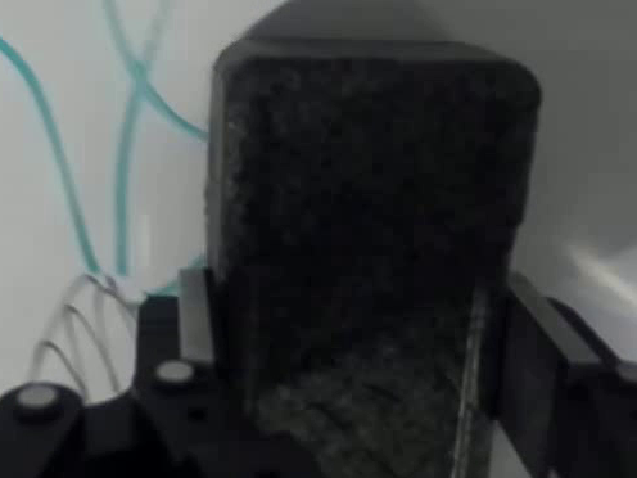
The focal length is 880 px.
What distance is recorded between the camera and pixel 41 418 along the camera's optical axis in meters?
0.111

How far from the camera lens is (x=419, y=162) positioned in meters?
0.143

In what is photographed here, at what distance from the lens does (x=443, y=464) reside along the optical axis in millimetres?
159

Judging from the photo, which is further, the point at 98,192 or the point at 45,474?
the point at 98,192

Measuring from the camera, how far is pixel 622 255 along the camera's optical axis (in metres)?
0.196

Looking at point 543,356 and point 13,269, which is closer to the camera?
point 543,356

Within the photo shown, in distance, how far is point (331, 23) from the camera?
167 millimetres

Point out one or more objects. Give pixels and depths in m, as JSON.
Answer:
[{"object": "black eraser", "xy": [374, 177], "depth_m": 0.142}]

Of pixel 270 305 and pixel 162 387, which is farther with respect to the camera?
pixel 270 305

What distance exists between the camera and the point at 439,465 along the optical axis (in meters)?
0.159

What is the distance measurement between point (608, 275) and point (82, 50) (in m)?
0.118

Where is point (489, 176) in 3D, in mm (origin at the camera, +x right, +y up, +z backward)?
(27, 10, -146)

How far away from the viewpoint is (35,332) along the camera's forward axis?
0.180 metres

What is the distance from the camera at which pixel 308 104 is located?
5.37 inches

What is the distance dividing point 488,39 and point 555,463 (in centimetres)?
7.9

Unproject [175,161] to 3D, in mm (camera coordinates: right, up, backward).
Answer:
(-28, 15, -172)
